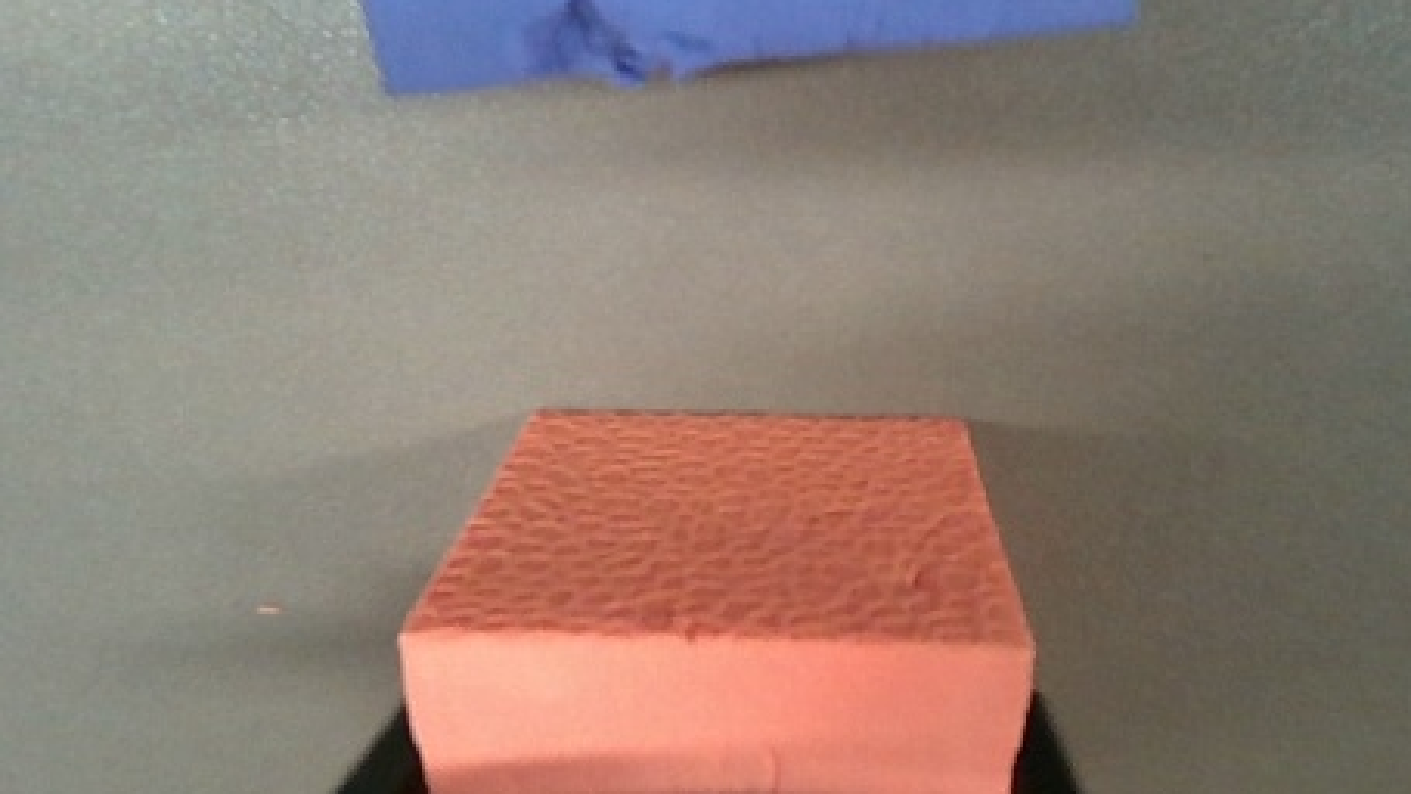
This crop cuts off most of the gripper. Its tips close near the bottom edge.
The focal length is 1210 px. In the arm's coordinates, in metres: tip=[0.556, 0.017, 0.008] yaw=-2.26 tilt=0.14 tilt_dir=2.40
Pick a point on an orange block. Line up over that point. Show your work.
Orange block: at (721, 655)
Going straight down, the gripper lands at: (728, 784)
Error right in the picture ~ 0.004 m
Error up in the picture ~ 0.041 m
Picture right, in the arm's axes = (cos(yaw), sin(yaw)) = (cos(-2.26), sin(-2.26)) = (-0.636, -0.772)
Picture up, in the arm's axes = (-sin(yaw), cos(yaw)) = (0.772, -0.636)
Move = error right * picture right + error up * picture up = 0.004 * (-0.636, -0.772) + 0.041 * (0.772, -0.636) = (0.029, -0.029) m
New position = tip + move = (0.556, 0.017) + (0.029, -0.029) = (0.585, -0.012) m
Length of the move = sqrt(0.029**2 + (-0.029)**2) = 0.041 m
Lined up to begin with (within 0.02 m)? 0.041 >= 0.02, so no
